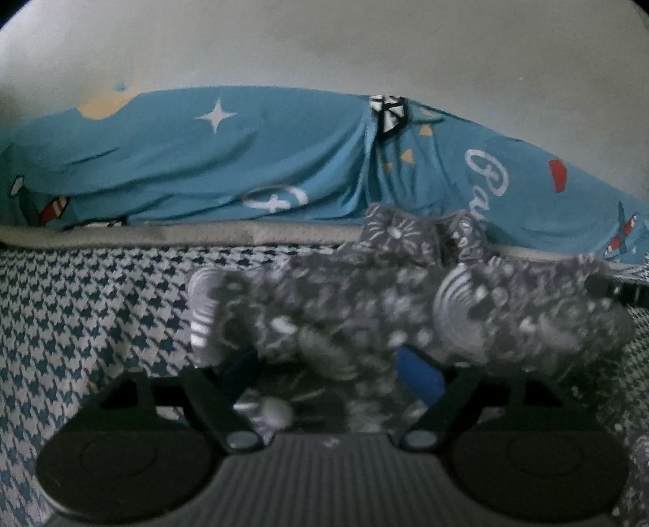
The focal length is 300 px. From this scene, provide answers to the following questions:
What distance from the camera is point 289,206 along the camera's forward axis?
1.109 ft

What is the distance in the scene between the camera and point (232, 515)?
0.039m

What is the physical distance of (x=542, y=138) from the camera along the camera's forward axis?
1.401 ft

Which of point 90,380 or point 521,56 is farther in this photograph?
point 521,56

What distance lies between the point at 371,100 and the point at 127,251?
340mm

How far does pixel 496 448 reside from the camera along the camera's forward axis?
5.2 cm

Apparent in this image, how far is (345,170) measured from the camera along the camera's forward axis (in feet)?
1.085

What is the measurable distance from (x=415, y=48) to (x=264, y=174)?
0.298m

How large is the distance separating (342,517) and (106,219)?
41.2cm

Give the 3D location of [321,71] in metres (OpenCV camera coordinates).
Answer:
(-0.014, -0.287, 0.349)

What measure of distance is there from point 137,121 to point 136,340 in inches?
10.53

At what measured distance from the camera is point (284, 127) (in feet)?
1.024

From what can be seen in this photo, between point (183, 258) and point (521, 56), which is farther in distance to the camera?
point (521, 56)

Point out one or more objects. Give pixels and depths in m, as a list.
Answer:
- houndstooth cover (81, 316): 0.205 m
- blue printed sheet (227, 170): 0.315 m

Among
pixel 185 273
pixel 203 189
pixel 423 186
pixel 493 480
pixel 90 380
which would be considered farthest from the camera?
pixel 423 186

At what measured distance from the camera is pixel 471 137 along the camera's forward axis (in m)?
0.349

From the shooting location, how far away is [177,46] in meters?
0.288

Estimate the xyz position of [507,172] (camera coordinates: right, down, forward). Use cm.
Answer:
(25.7, -15.3, 36.7)
